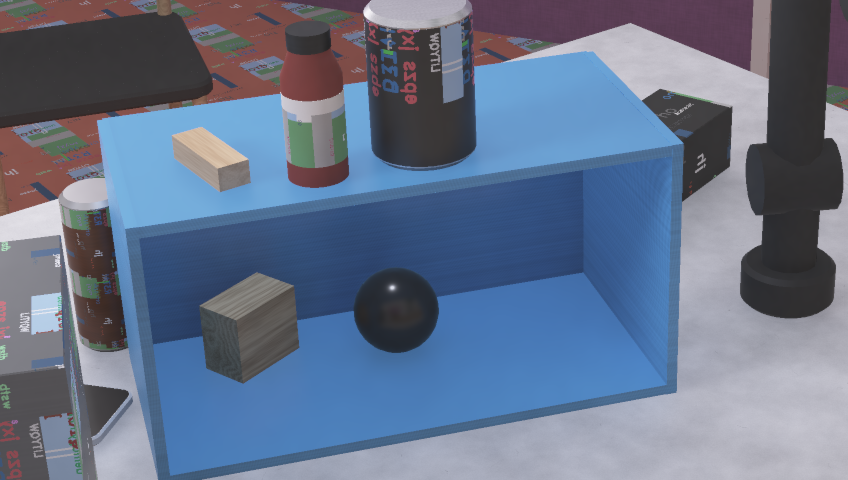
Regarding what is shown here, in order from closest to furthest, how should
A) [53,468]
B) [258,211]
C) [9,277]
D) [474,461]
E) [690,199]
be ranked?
[53,468] → [9,277] → [258,211] → [474,461] → [690,199]

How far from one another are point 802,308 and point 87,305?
570 millimetres

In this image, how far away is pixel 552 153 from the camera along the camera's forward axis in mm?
1241

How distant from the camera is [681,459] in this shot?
1263mm

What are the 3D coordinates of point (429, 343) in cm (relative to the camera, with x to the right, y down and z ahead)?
(0.4, 8.2, 140.4)

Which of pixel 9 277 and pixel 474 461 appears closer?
pixel 9 277

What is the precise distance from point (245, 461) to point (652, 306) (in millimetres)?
326

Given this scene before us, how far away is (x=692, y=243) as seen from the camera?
1553 mm

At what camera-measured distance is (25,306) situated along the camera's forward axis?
1066 millimetres

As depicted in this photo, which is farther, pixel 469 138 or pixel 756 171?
pixel 756 171

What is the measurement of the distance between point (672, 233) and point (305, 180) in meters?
0.271

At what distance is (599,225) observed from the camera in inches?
56.46

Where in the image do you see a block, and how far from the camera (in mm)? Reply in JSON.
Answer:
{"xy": [211, 159], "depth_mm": 1213}

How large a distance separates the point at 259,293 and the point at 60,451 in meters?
0.365

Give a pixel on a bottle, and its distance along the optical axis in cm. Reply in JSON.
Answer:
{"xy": [313, 107], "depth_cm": 118.1}

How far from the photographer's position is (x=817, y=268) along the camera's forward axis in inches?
56.34

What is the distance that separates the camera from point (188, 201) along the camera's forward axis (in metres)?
1.198

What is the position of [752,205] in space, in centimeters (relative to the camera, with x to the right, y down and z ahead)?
(26.3, -2.8, 142.3)

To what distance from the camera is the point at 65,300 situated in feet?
3.622
